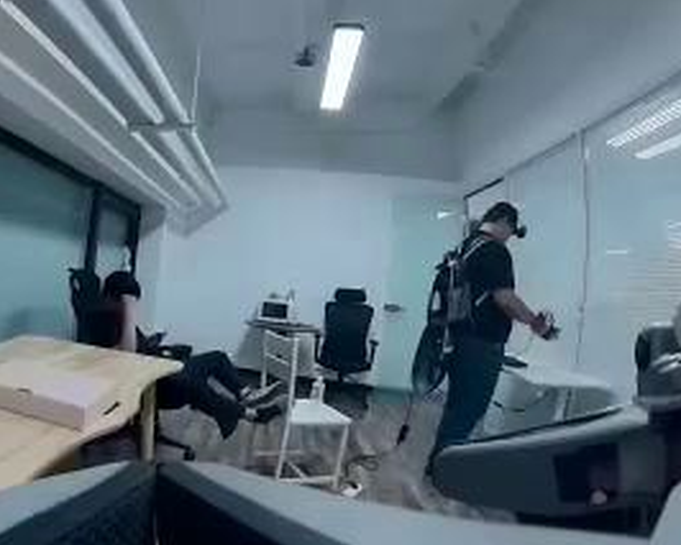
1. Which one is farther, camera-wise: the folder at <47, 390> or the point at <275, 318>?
point at <275, 318>
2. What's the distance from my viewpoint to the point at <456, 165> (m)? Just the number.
5.06
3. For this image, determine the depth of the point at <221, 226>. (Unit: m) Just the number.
4.33
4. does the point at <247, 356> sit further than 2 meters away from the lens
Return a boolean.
true
